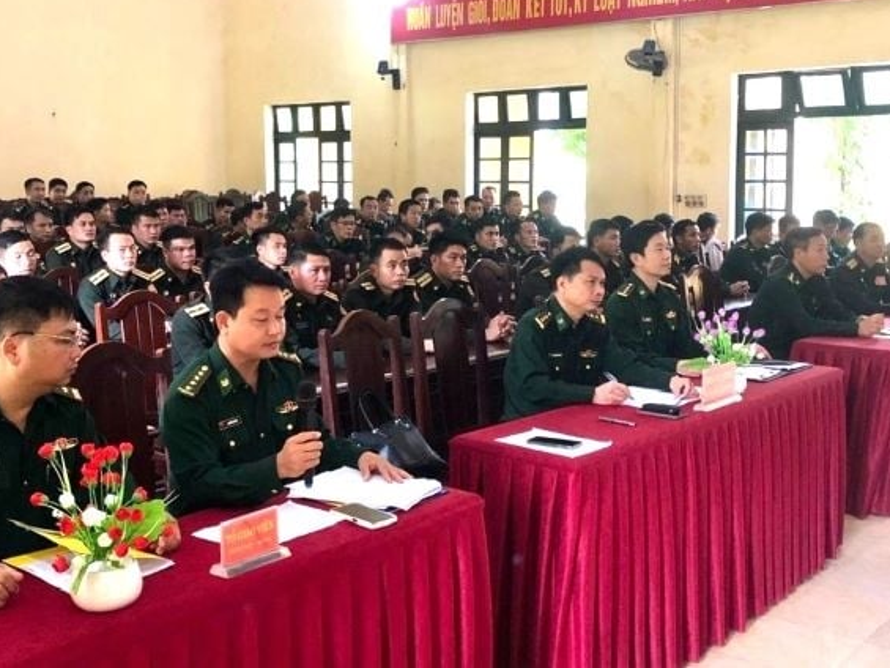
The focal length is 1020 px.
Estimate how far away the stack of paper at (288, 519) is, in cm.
192.9
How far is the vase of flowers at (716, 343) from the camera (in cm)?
315.4
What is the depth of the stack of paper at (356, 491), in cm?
210.7
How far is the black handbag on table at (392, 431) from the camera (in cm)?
252.1
